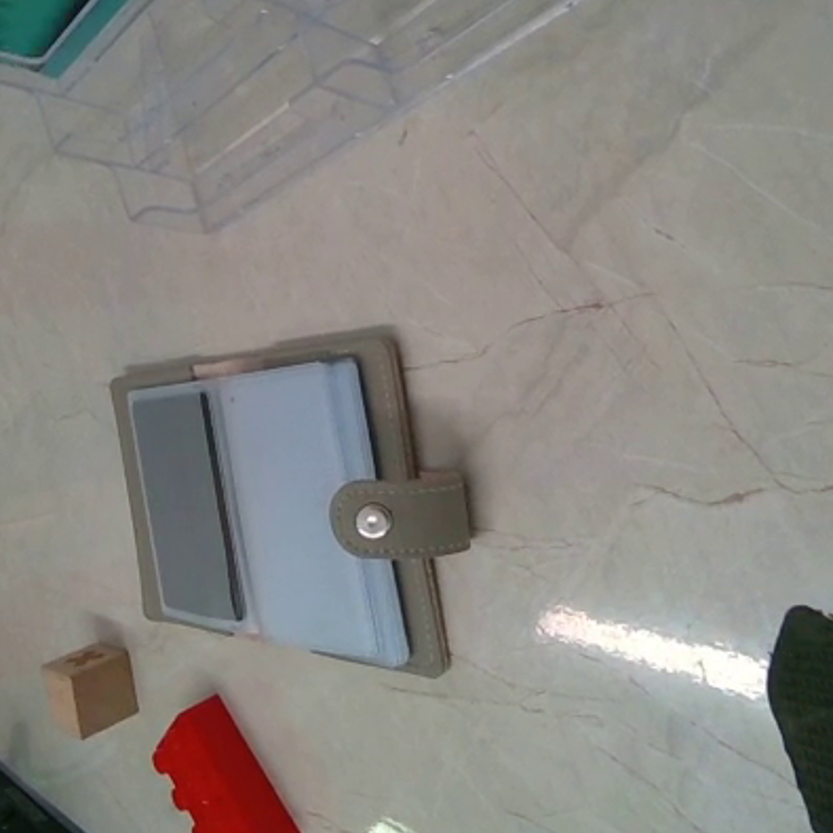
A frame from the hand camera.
The red block located at (x=222, y=787) is the destination. Which way should the card holder located at (x=403, y=517) be pushed: left or right?

Left.

Which way does the card holder located at (x=403, y=517) need to move relative to the camera to reach the small wooden cube located at (x=89, y=682), farther or closer?

Farther.

The card holder located at (x=403, y=517) is the target. Which way does the small wooden cube located at (x=89, y=682) have to move in the image to reach it, right or left?

Right.

With fingers that open to 6 cm, is the small wooden cube located at (x=89, y=682) narrow enough for the gripper to close around it?

Yep.

To bring the card holder located at (x=403, y=517) over to the red block located at (x=222, y=787), does the robot need to move it down or up in the image?

Down.

